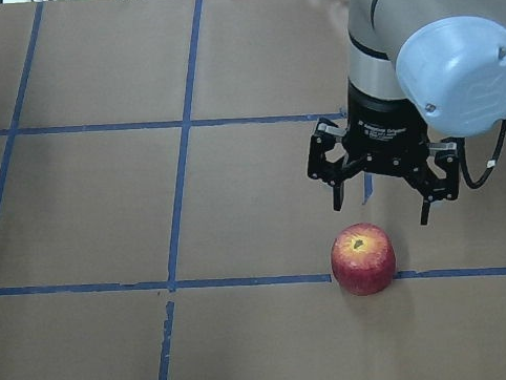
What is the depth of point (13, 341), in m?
0.872
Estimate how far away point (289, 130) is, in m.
0.983
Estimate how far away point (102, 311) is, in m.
0.889
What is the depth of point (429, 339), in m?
0.844
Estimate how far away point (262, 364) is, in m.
0.844
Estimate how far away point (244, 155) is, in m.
0.968
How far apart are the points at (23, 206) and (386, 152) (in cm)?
54.3
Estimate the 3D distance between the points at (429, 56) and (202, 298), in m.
0.512
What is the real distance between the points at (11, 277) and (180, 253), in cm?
21.1
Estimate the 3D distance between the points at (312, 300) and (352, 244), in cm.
9.0
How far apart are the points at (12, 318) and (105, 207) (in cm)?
17.9
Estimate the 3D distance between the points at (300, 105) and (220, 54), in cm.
15.2
